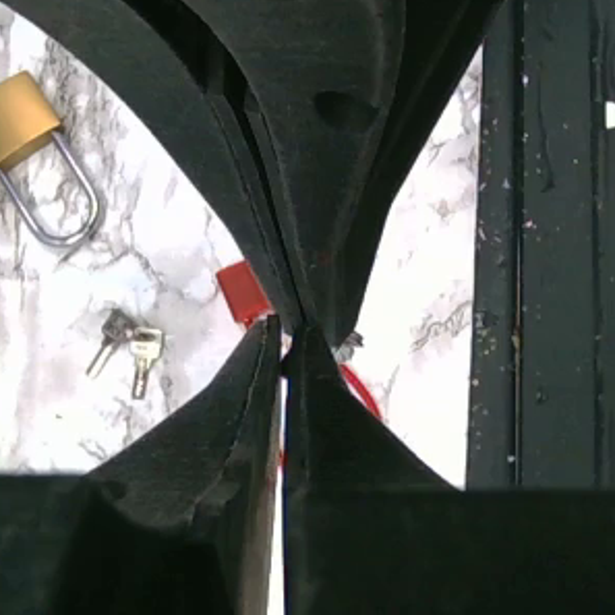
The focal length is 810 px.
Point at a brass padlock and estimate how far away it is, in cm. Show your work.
Pixel: (7, 125)
Edges: (4, 185), (66, 145)
Apparent size = √((66 - 4)² + (185 - 145)²) = 74 px
Actual size ≈ 4.6 cm
Depth = focal length × actual size / apparent size = 810 × 4.6 / 74 = 50.4 cm
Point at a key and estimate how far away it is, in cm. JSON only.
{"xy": [148, 342], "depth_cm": 46.7}
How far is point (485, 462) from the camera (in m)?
0.441
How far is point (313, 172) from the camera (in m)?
0.111
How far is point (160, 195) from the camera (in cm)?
49.0
